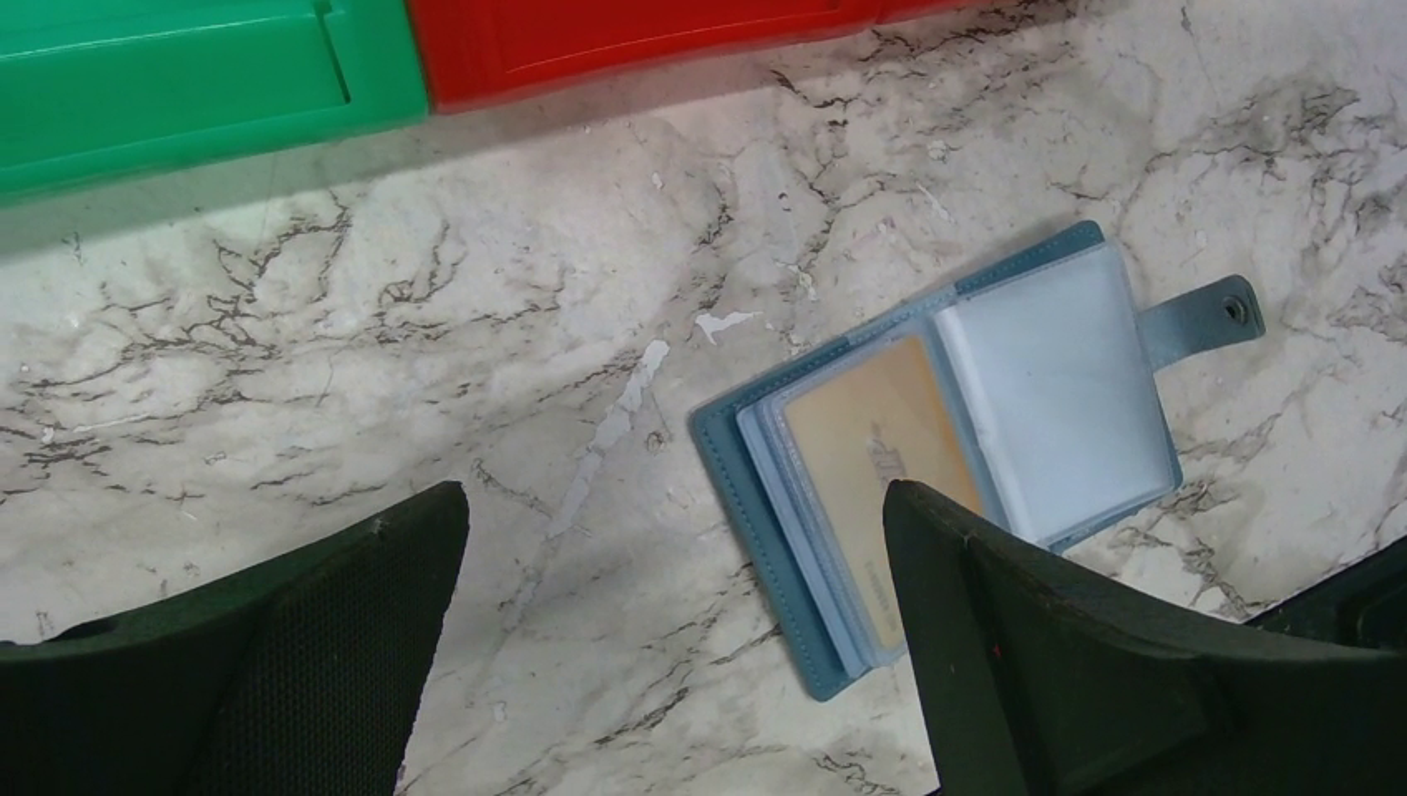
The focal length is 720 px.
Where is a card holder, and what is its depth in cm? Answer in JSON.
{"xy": [939, 398], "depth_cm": 23.1}
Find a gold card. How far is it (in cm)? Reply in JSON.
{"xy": [871, 430], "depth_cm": 22.1}
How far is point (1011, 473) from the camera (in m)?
0.242
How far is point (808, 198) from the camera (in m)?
0.223
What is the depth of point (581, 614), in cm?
20.3
